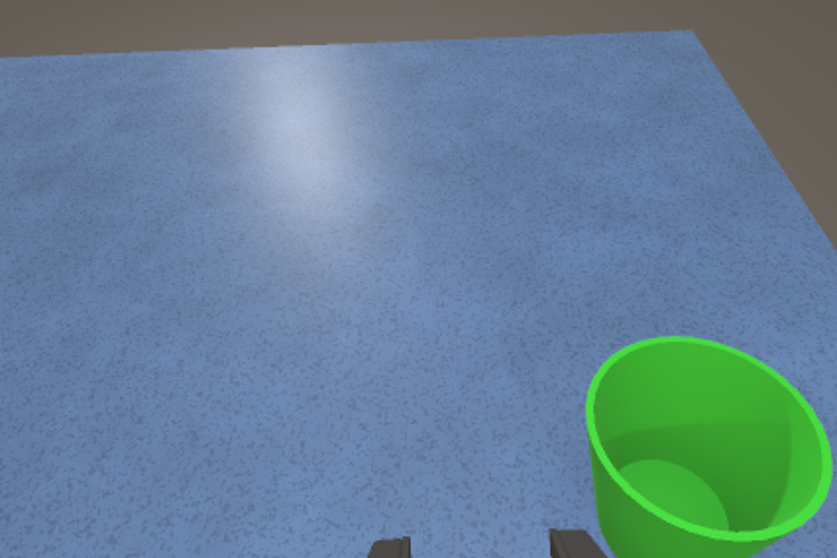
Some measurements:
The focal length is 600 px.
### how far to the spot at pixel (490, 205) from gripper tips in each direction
3.4 centimeters to the right; 8.0 centimeters up; 34.5 centimeters forward

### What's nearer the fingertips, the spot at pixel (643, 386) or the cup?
the spot at pixel (643, 386)

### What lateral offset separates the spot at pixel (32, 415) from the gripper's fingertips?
23.8 centimeters to the left

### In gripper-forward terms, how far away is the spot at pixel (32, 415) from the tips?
22.3 centimeters

